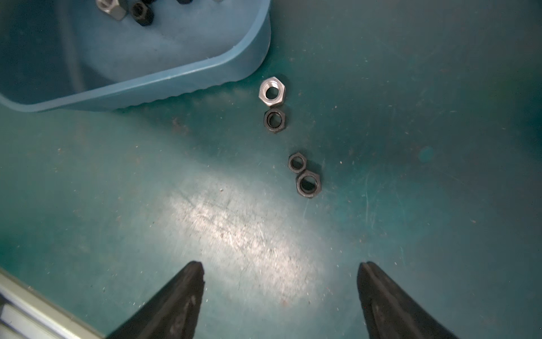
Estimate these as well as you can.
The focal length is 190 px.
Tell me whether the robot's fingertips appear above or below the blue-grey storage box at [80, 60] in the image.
below
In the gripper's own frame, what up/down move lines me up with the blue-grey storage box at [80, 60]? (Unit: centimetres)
up by 9.1 centimetres
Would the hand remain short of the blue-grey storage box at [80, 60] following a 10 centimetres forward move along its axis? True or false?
true
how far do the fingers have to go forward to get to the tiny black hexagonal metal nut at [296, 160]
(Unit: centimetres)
approximately 11.4 centimetres
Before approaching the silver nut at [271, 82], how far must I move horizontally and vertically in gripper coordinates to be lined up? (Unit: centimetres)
left by 0.5 centimetres, up by 7.3 centimetres
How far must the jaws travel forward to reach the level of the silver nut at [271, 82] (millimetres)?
approximately 137 millimetres
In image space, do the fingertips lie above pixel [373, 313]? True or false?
true
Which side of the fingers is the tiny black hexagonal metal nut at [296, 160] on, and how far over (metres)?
right by 0.020 metres
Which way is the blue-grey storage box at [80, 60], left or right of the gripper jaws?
left
